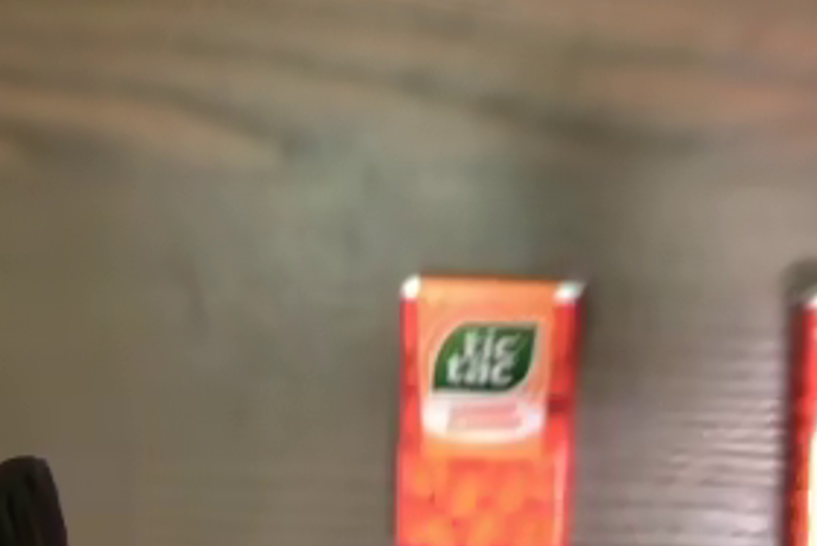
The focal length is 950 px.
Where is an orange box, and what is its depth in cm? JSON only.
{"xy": [488, 325], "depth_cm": 19.3}
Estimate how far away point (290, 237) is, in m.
0.21
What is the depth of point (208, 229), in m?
0.21
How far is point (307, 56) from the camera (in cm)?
21.2
